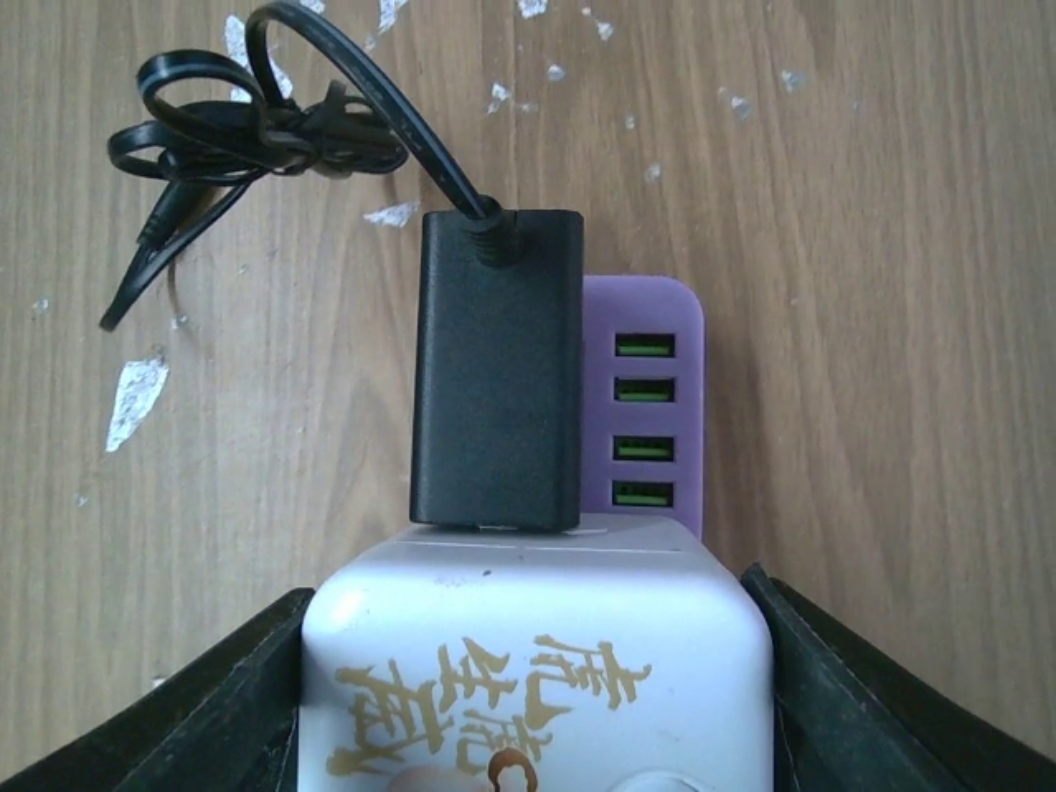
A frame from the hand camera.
Estimate the black plug seen at (x=500, y=301)'s real width, not how big it looks in the image. Report lengths in millimetres. No need to be exact. 25
camera to the black plug seen at (x=500, y=301) distance pls
Report lengths in millimetres. No need to be exact. 98
Measure the black plug seen at (x=500, y=301) for me, longest side. Report lengths in millimetres. No need to be exact. 46
